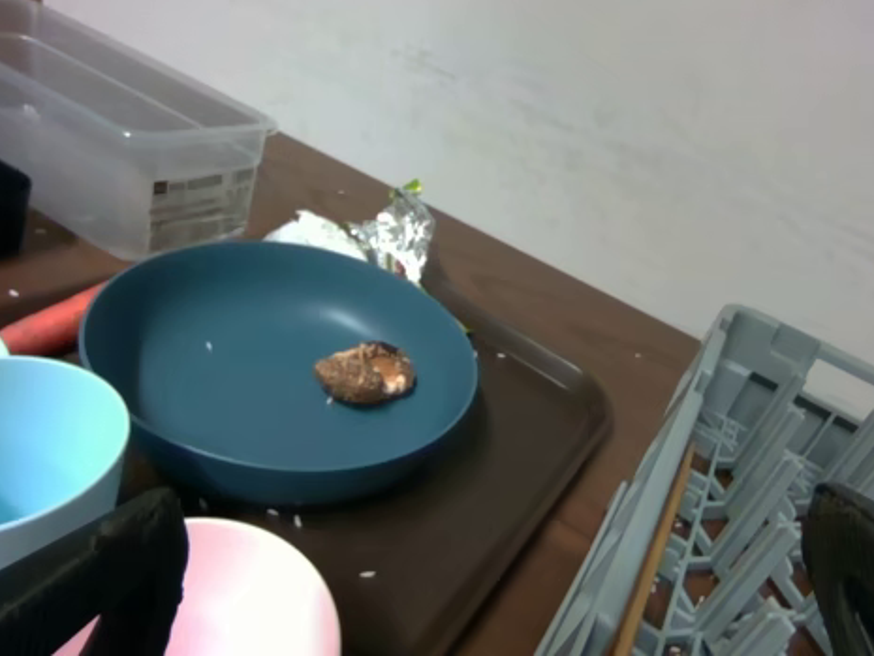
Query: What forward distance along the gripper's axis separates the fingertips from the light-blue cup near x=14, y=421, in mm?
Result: about 105 millimeters
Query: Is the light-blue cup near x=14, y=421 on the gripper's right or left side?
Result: left
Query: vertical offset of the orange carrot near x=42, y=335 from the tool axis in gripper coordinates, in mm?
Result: down by 69 millimeters
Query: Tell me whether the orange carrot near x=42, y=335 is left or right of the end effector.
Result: left
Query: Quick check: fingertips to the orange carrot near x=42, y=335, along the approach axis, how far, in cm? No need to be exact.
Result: about 21 centimeters
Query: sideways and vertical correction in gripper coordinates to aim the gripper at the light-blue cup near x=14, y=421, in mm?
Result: left by 170 millimeters / down by 52 millimeters
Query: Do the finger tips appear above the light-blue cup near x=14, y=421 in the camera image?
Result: no
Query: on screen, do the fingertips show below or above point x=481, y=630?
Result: above
